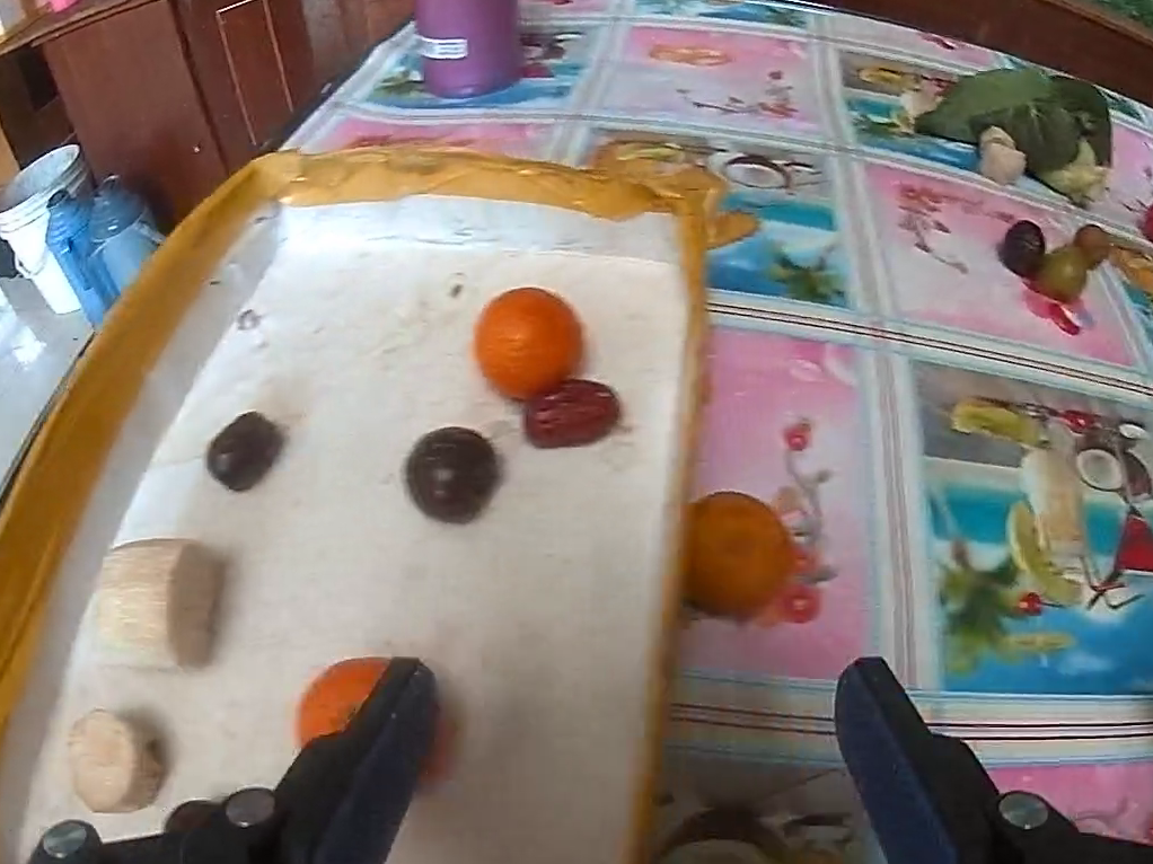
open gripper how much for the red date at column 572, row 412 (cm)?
roughly 2.1 centimeters
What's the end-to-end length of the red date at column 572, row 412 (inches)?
roughly 1.2 inches
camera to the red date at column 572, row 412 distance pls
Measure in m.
roughly 0.205 meters
